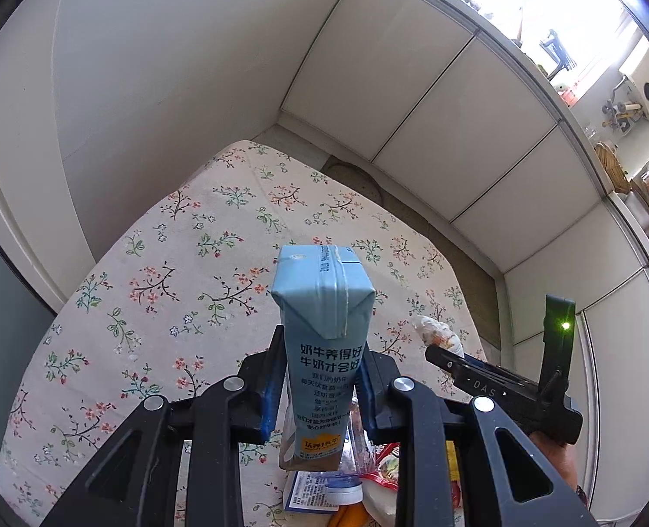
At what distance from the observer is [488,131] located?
2.300 feet

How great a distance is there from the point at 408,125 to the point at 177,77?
739 mm

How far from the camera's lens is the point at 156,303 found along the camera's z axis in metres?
0.225

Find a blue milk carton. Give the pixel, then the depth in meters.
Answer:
(325,332), 0.083 meters

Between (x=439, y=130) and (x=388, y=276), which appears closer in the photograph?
(x=388, y=276)

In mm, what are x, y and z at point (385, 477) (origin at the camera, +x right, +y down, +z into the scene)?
(56, 193, 181)

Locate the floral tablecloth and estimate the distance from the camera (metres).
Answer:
(182, 288), 0.247 metres

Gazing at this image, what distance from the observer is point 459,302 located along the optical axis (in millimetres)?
455

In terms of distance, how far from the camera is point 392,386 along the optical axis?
76 mm

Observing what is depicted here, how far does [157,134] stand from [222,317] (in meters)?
0.365

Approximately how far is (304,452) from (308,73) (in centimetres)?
100.2

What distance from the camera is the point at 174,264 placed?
25.5cm

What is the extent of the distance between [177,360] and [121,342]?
0.059 meters

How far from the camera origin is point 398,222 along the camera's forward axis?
0.466 meters

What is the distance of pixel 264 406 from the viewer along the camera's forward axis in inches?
2.80

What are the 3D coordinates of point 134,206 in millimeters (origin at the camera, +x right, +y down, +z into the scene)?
(-375, -115, 424)

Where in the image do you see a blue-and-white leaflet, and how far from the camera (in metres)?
(308, 493), 0.179 metres

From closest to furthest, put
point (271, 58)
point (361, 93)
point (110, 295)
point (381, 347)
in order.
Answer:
point (110, 295) → point (381, 347) → point (271, 58) → point (361, 93)

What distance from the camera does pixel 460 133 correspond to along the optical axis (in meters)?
0.747

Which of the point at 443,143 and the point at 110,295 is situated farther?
the point at 443,143
